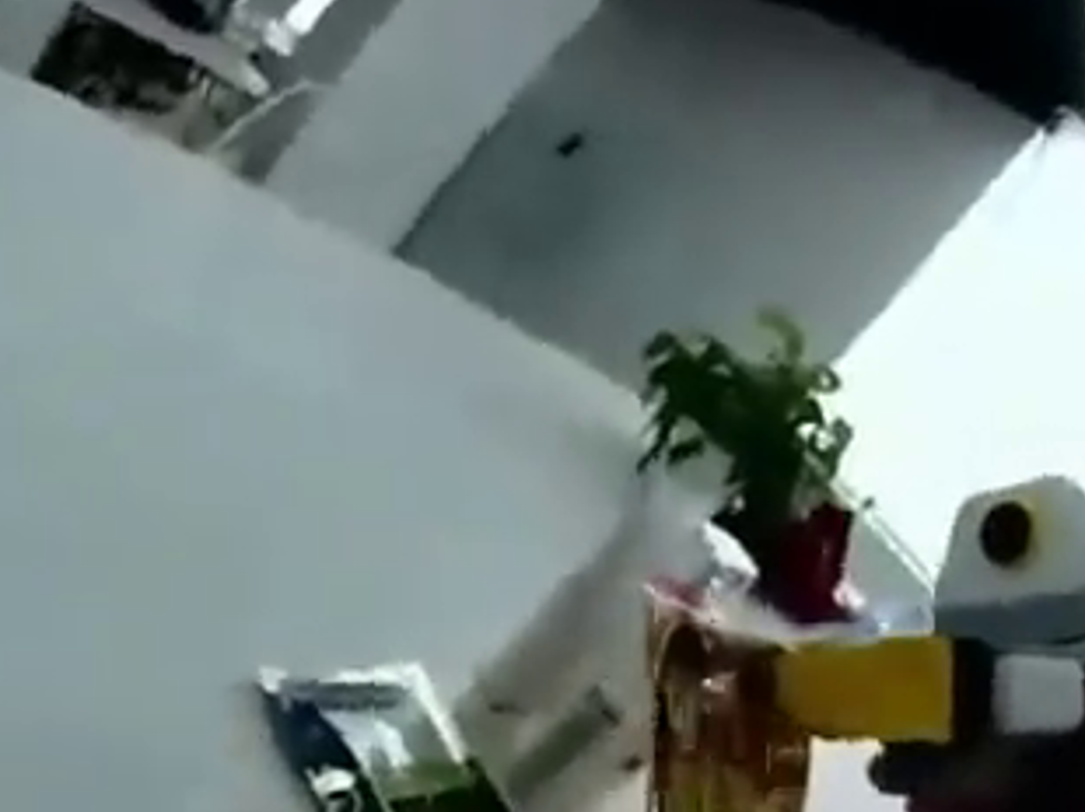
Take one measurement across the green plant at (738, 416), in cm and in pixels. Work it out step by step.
True size ≈ 29.5 cm
Edge pixels: (722, 345), (765, 529)
Apparent size = √((765 - 722)² + (529 - 345)²) = 189 px
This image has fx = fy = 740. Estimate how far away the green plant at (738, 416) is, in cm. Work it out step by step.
Depth = focal length · true size / apparent size = 740 · 29.5 / 189 = 115.5 cm
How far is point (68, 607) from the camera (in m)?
0.258
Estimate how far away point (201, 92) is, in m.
2.512
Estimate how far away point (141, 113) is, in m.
2.358
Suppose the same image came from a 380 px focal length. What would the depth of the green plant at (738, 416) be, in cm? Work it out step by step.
Depth = focal length · true size / apparent size = 380 · 29.5 / 189 = 59.3 cm
